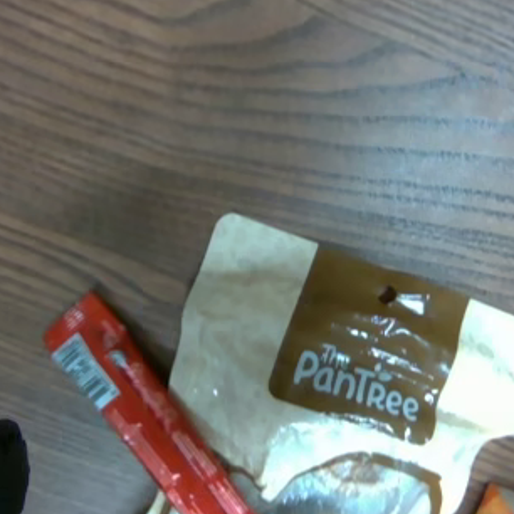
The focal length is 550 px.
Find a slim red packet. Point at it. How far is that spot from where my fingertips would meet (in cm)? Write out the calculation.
Where the fingertips would meet: pixel (300, 451), depth ~ 9.5 cm
Slim red packet: pixel (93, 348), depth ~ 23.1 cm
Forward = object depth - fingertip depth = 23.1 - 9.5 = 13.6 cm
Right of the fingertips ~ -8.9 cm
Down from the fingertips ~ 0.4 cm
Distance = sqrt(forward**2 + right**2 + down**2) = sqrt(13.6**2 + (-8.9)**2 + 0.4**2) = 16.3 cm
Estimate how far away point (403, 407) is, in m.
0.221
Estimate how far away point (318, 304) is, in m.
0.224
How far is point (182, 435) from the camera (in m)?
0.226
